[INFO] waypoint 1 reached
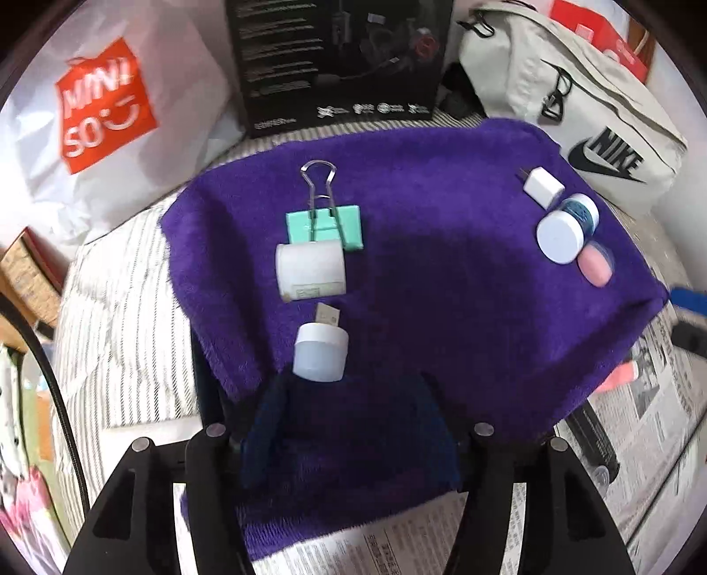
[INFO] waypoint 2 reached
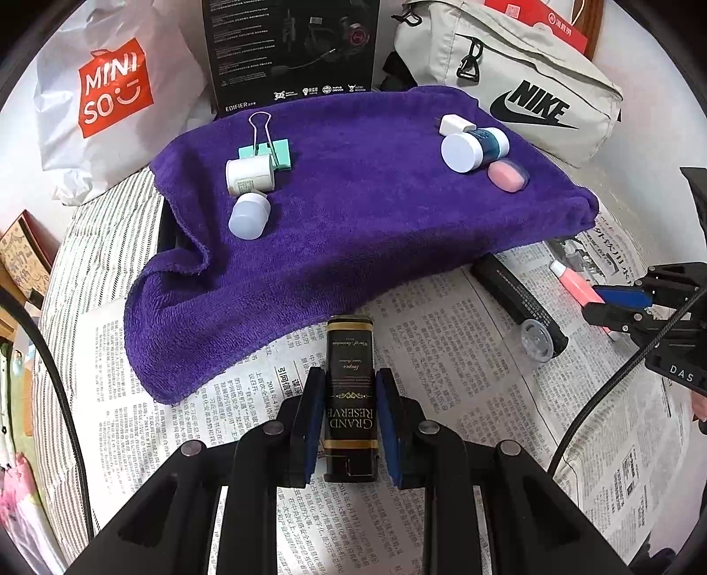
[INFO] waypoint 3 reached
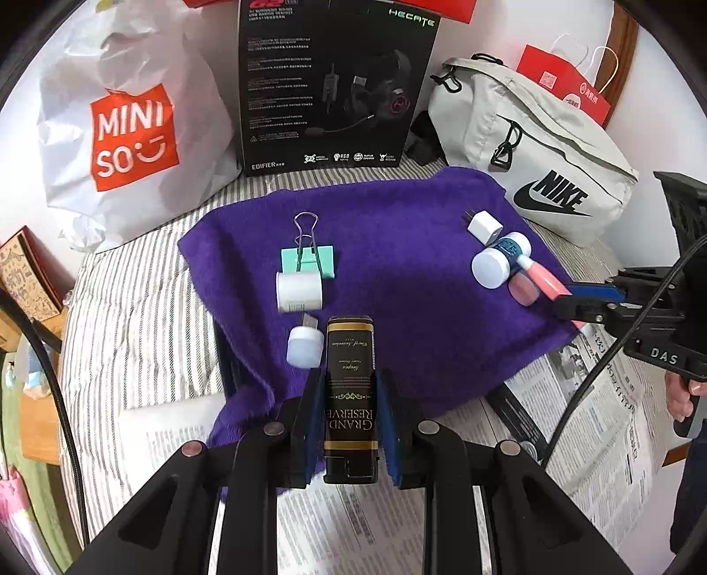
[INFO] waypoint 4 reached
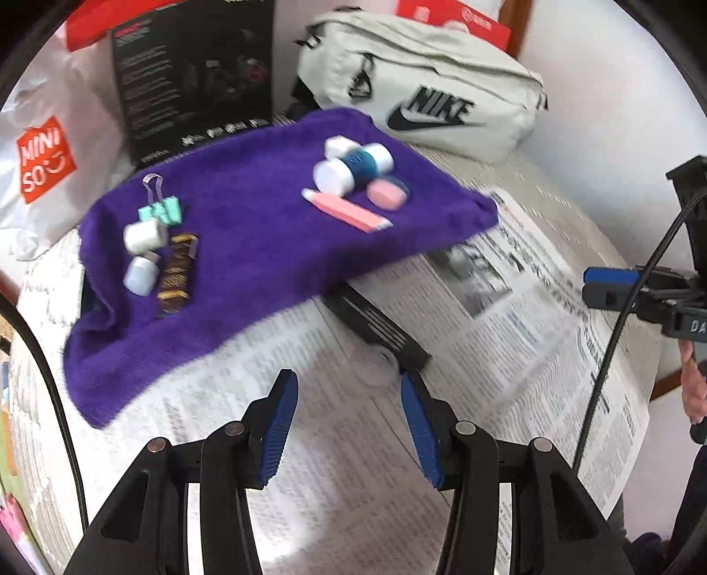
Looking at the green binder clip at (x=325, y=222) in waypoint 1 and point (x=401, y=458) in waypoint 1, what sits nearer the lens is point (x=401, y=458) in waypoint 1.
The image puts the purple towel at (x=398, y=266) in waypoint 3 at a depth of 23.6cm.
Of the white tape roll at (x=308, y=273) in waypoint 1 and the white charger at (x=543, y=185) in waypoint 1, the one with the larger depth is the white charger.
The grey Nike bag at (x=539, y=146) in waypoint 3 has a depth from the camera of 23.7cm.
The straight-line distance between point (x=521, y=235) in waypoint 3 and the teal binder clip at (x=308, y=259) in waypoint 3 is 21.8cm.
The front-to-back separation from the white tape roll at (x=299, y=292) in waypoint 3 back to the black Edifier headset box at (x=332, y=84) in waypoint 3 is 3.5cm.
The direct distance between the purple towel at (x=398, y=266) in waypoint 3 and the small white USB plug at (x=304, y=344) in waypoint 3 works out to 11.6cm.
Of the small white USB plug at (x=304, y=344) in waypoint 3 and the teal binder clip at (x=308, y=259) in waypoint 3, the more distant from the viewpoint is the teal binder clip.
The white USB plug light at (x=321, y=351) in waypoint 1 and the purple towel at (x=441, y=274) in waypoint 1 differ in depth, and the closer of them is the white USB plug light.
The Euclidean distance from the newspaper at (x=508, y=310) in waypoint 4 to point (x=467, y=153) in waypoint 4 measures 27.1cm.
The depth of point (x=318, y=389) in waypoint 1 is 12.3cm.
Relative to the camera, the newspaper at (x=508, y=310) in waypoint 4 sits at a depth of 19.6cm.
